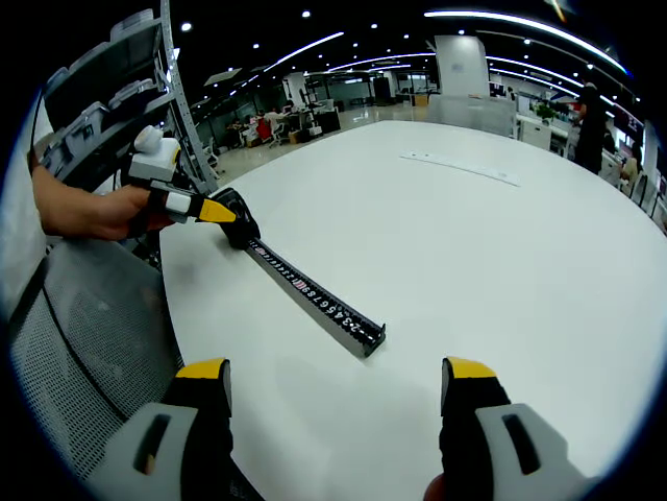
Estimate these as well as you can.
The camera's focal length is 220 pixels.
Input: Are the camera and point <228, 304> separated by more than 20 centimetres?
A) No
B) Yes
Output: B
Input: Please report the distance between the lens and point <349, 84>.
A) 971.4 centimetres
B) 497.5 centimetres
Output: B
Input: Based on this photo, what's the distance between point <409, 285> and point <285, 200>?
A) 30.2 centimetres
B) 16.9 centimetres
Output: A
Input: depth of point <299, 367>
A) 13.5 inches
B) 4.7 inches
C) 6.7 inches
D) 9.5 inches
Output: C
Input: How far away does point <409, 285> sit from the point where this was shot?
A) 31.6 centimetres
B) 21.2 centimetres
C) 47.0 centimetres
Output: B
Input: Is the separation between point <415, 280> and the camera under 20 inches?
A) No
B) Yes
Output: B
